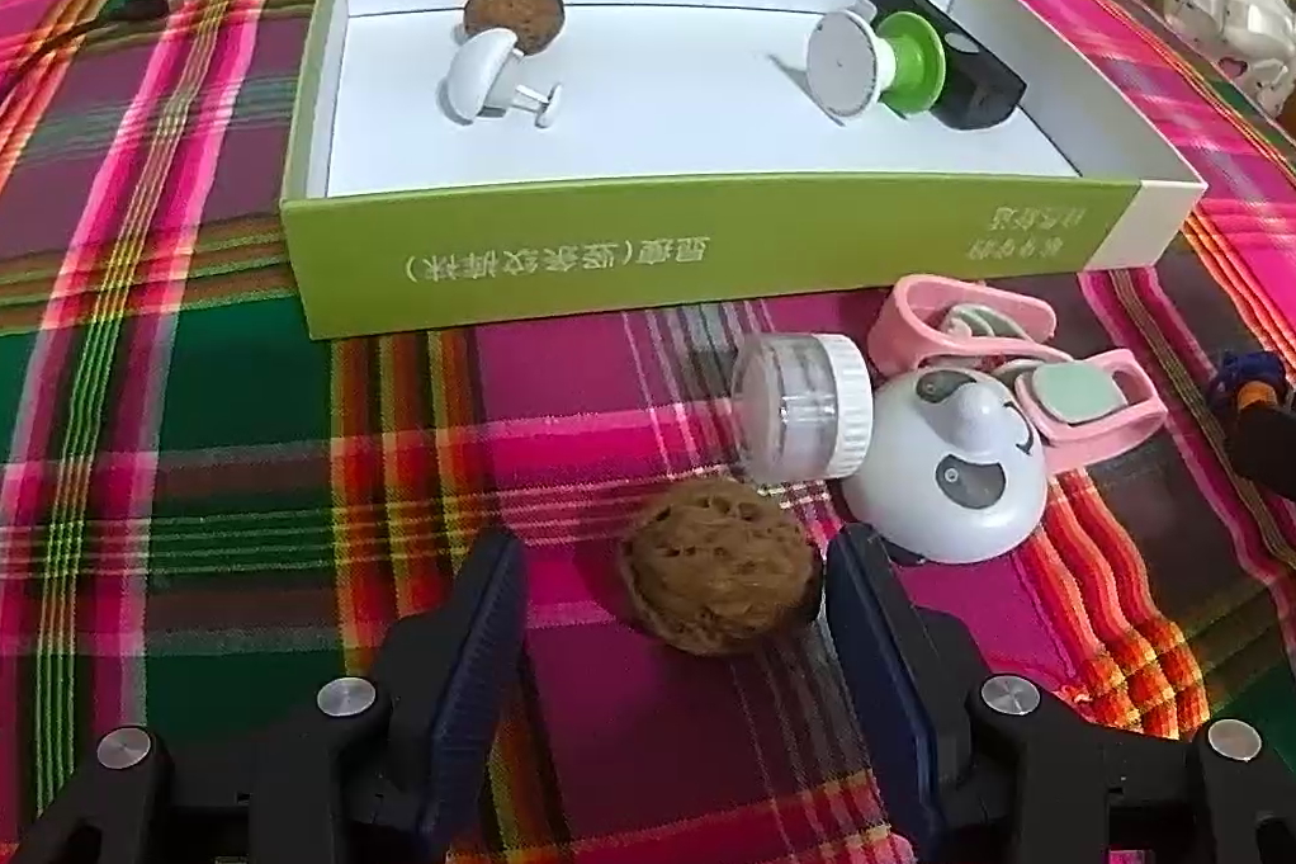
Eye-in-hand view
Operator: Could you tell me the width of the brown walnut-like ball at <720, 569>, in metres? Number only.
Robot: 0.028
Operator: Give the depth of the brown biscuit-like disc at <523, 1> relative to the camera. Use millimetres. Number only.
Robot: 205
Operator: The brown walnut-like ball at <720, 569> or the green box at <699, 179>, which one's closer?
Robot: brown walnut-like ball
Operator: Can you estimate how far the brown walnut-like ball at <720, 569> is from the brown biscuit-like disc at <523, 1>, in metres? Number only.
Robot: 0.170
